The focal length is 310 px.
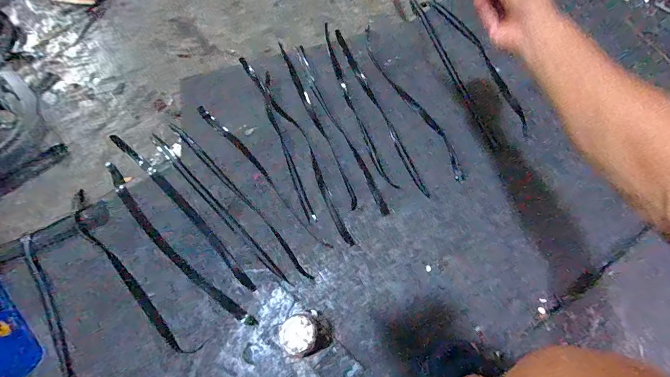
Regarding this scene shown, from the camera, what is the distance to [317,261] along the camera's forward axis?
0.612 m

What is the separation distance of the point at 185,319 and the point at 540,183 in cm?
71.9

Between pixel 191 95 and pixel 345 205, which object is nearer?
pixel 345 205

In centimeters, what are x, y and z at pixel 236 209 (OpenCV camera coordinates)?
(-19.9, 4.2, 64.4)

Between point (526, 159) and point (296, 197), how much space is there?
48.1cm

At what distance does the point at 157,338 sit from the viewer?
0.563m

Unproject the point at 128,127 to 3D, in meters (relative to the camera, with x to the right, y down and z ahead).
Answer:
(-0.481, -0.143, 0.747)

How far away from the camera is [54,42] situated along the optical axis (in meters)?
0.853

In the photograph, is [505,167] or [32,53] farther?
[32,53]

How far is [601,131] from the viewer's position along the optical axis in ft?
0.995

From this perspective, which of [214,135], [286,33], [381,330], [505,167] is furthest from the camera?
[286,33]

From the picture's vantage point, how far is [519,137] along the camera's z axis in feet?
2.104

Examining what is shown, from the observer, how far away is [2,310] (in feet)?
1.796

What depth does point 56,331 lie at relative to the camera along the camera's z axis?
22.04 inches

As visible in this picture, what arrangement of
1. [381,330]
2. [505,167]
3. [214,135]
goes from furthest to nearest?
[214,135], [505,167], [381,330]

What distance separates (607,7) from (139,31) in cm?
122.1

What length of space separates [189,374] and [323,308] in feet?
0.799

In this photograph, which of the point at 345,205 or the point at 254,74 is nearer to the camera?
the point at 345,205

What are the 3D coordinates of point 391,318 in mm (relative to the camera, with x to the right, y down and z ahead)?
(105, 238, 570)

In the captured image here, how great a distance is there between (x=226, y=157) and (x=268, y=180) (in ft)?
0.360

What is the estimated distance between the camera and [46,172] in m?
0.700

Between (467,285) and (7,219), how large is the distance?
0.898 m

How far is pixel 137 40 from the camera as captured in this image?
86.0cm
